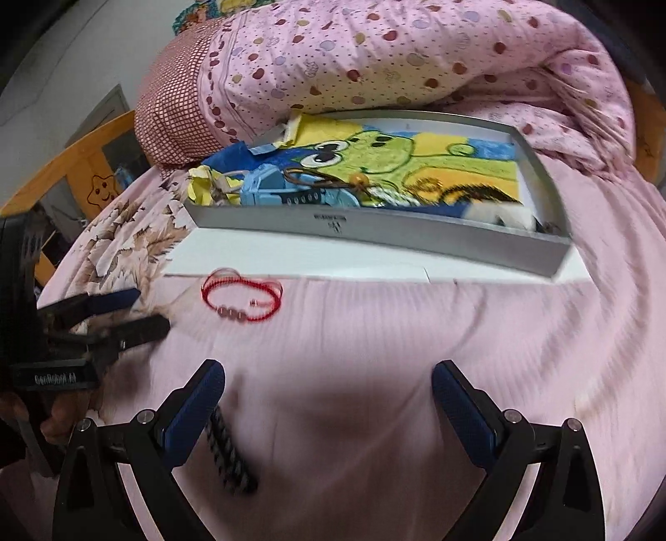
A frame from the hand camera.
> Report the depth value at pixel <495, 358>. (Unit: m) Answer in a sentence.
Pixel <495, 358> lies at roughly 0.103 metres from the camera.
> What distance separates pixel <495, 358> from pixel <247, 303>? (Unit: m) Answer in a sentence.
Measured in 3D, the distance from pixel <495, 358> to pixel <247, 303> is 0.150 metres.
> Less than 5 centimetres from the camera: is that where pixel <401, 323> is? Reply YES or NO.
NO
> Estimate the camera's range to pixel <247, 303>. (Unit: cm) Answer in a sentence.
In this image, the depth of pixel <247, 303> is roughly 16.3 centimetres.
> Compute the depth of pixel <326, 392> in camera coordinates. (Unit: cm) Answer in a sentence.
Pixel <326, 392> sits 11.5 centimetres from the camera.
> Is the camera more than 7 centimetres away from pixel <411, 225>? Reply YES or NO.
YES
